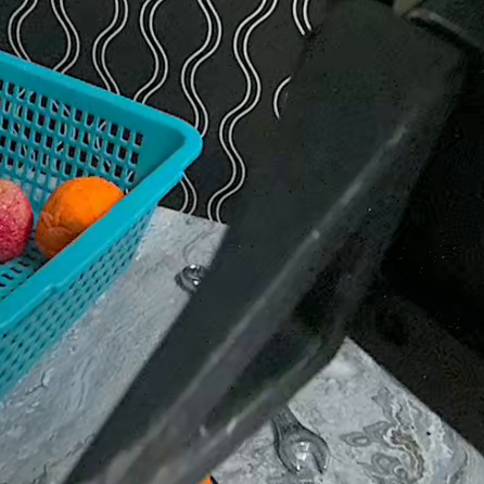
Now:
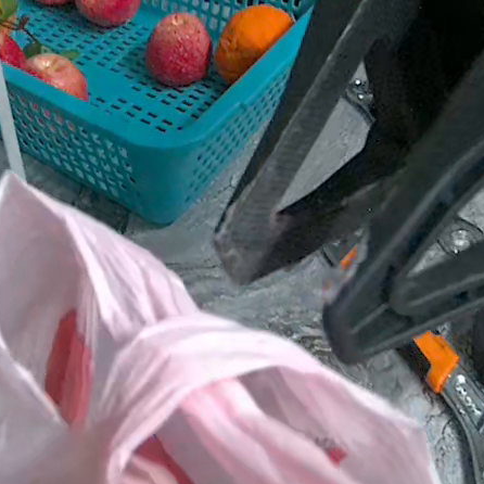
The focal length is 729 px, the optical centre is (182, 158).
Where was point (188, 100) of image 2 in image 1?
[0, 280]
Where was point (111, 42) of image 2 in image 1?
out of view
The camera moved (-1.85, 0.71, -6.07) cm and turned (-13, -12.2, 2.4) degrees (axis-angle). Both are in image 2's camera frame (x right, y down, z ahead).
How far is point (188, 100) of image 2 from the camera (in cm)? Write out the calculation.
Match in image 1: (0, 280)
Lens distortion: small, but non-square pixels can throw off triangulation
Estimated depth ≈ 59.3 cm
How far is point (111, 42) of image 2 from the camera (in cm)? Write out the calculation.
Match in image 1: out of view, so can't triangulate
Estimated depth ≈ 65.0 cm
